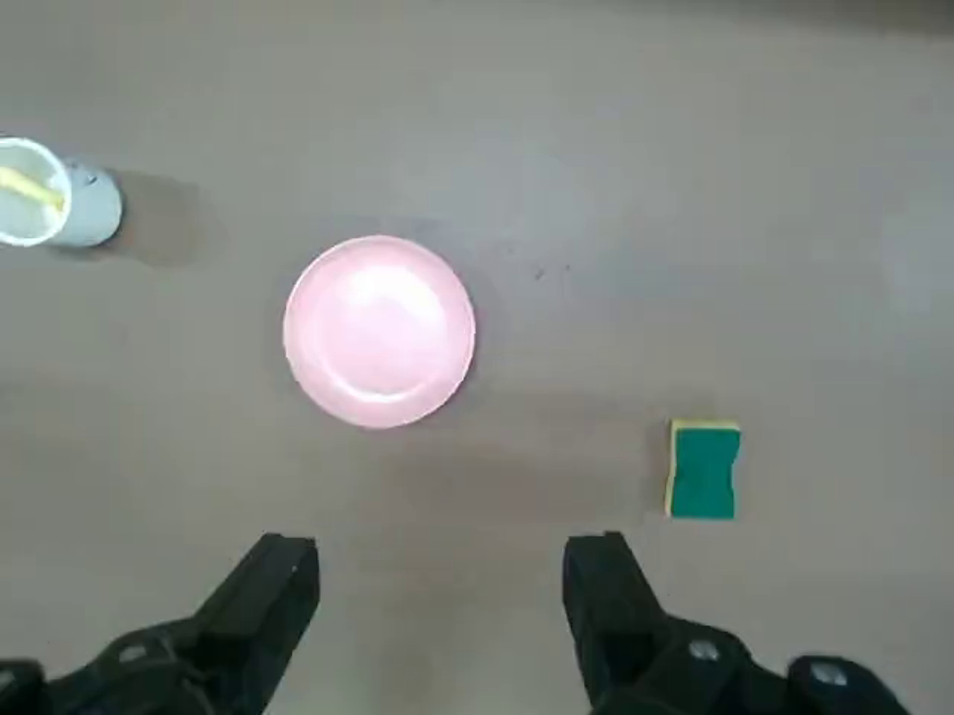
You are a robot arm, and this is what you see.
Name the smaller of the two real objects: the pink plate @ 379,313 or the sponge @ 704,447.
sponge
Compared to the pink plate @ 379,313, does the sponge @ 704,447 lie to the left or the right in this wrist-camera image?
right
For the sponge @ 704,447 to reach the pink plate @ 379,313, which vertical direction in the image does it need to move?
up
